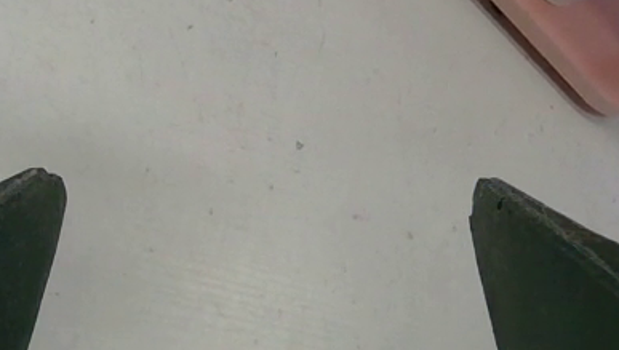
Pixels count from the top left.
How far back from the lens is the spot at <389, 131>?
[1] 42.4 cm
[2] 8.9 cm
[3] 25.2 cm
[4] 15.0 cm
1
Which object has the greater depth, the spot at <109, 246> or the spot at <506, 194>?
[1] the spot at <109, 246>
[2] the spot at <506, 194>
1
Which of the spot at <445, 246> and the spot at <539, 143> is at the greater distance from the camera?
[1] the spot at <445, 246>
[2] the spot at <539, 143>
2
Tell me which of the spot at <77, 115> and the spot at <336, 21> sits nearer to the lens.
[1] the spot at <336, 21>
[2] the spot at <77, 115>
2
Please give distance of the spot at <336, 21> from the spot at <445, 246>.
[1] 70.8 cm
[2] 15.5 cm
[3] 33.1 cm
2
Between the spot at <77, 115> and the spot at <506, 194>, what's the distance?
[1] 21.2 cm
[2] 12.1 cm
1
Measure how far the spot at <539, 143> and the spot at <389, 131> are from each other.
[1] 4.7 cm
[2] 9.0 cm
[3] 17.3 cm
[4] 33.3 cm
3
